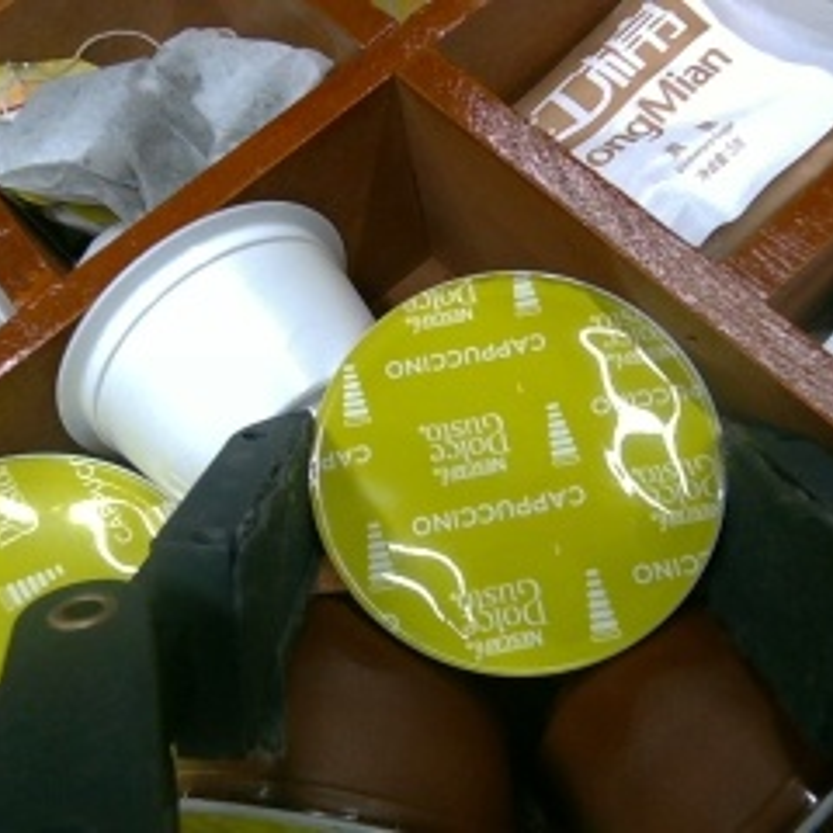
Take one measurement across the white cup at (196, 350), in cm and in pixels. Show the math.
Real span ≈ 4.9 cm
Endpoints: (74, 434), (341, 252)
Span in the image = √((341 - 74)² + (434 - 252)²) = 323 px
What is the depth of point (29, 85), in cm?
13.3
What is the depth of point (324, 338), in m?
0.097
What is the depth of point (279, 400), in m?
0.095
